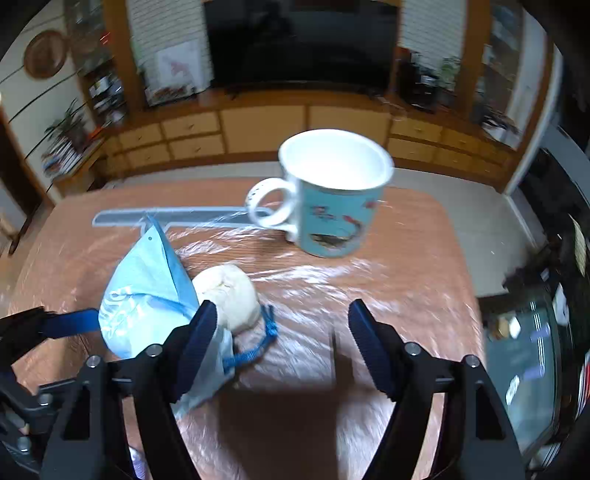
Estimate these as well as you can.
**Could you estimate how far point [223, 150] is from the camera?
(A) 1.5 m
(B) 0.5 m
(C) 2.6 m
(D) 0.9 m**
A

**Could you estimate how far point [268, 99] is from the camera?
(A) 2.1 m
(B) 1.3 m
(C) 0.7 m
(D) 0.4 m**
B

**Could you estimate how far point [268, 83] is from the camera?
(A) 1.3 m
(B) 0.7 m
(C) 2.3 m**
A

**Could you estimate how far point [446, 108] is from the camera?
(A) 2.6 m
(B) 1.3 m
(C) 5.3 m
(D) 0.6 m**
B

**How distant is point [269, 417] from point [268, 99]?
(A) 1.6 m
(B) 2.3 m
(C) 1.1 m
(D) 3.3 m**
A

